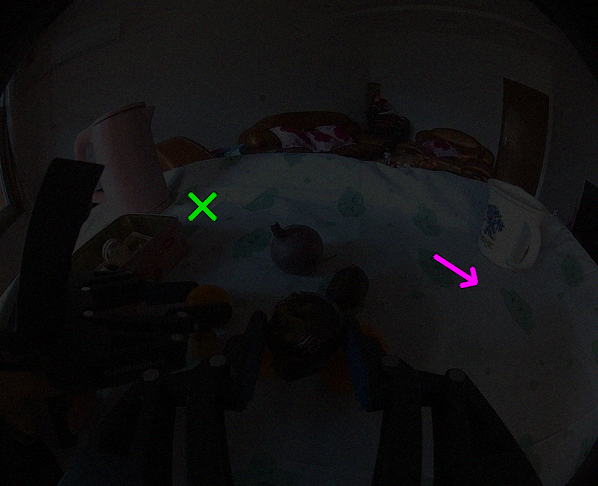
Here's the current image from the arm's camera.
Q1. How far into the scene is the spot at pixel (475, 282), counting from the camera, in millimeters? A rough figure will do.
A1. I'd say 204 mm.

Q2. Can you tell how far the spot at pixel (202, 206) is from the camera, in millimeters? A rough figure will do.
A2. About 378 mm.

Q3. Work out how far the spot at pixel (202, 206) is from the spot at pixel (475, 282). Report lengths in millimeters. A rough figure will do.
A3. They're about 430 mm apart.

